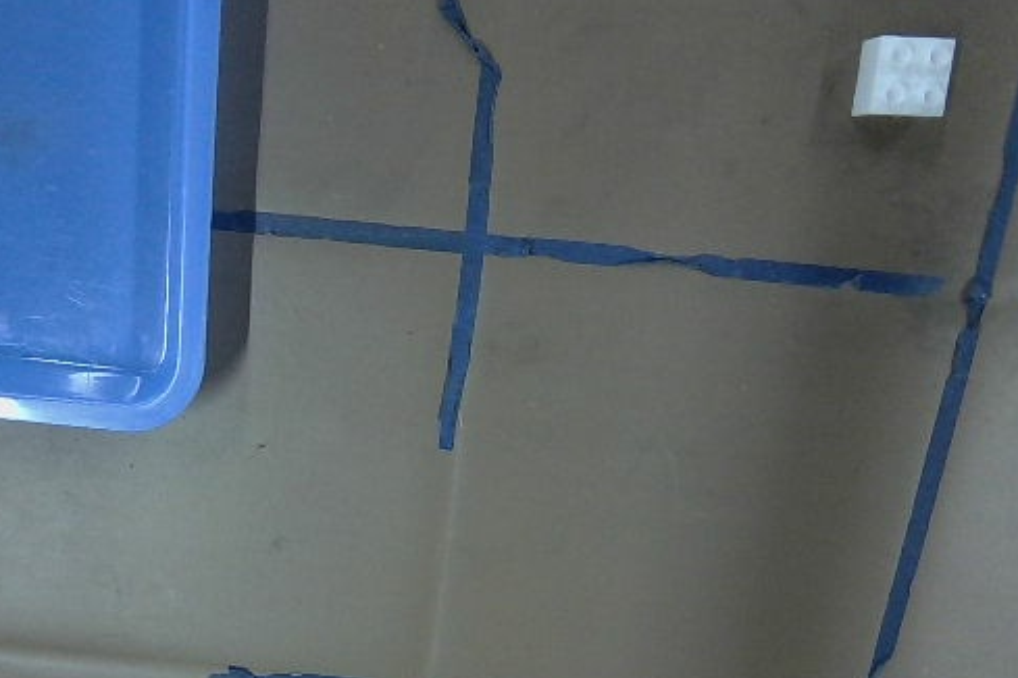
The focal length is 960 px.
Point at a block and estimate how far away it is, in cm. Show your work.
Location: (906, 69)
Edges: (858, 74), (947, 79)
Size in the image = sqrt((947 - 858)^2 + (79 - 74)^2) = 89 px
Real size: about 3.6 cm
Depth = focal length * real size / size in the image = 960 * 3.6 / 89 = 38.8 cm
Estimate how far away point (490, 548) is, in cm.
49.3
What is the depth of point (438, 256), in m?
0.455
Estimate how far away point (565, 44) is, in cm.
42.8
